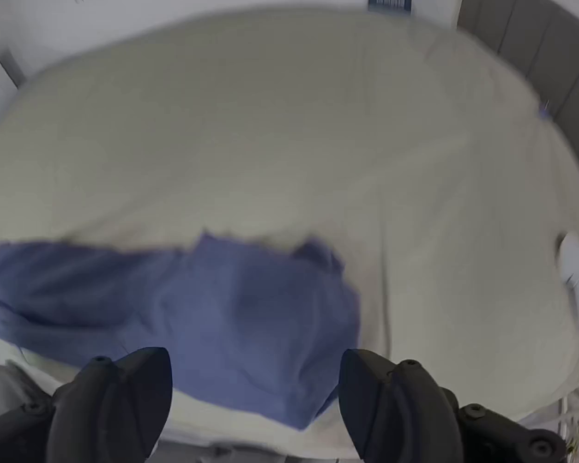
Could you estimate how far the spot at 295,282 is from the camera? 0.222 m
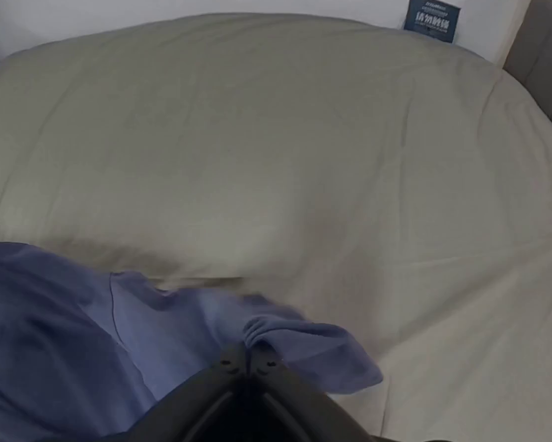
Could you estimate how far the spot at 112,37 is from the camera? 0.649 m
